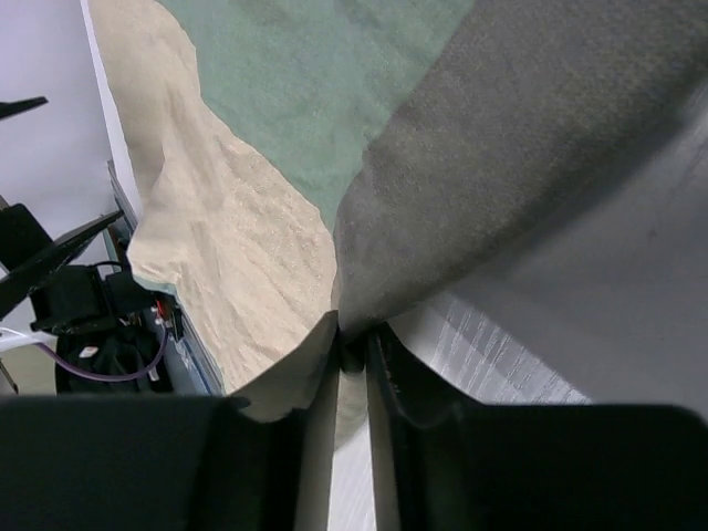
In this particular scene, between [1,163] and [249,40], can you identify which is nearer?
[249,40]

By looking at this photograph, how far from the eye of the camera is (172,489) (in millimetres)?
30

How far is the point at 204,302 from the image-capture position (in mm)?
401

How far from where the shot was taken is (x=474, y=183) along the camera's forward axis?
0.101 m

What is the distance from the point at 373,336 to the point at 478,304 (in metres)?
0.031

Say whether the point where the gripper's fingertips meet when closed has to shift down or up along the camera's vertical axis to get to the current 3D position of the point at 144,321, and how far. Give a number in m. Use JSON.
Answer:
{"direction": "down", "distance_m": 0.080}

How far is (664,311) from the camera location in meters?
0.086

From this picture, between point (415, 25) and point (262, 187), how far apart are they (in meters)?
0.109

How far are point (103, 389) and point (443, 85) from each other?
929 mm

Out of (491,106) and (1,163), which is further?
(1,163)

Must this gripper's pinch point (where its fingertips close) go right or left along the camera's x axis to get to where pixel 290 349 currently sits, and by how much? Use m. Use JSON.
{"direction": "left", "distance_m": 0.034}

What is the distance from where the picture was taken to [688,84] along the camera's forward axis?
68 millimetres

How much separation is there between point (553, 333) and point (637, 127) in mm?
52

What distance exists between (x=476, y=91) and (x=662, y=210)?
4.4 centimetres

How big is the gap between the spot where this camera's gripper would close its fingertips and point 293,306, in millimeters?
70

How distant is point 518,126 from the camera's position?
0.089 m

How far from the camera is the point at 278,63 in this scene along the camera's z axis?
0.151 m

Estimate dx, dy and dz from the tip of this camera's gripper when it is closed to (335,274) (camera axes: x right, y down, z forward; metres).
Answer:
(-0.006, -0.016, 0.021)

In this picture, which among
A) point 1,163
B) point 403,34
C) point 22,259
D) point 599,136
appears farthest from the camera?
point 1,163

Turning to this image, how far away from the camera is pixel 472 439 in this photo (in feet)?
0.107

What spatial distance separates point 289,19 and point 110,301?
1.843ft

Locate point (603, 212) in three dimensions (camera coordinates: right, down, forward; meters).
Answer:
(0.051, -0.012, 0.089)

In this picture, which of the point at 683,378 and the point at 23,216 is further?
the point at 23,216

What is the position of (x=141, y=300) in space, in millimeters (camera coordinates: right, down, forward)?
(-304, 41, 609)

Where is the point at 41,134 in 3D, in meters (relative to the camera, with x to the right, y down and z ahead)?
(-0.518, -0.226, 0.705)

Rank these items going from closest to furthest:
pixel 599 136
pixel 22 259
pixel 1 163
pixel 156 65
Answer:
pixel 599 136
pixel 156 65
pixel 22 259
pixel 1 163

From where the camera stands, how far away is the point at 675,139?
0.074 metres
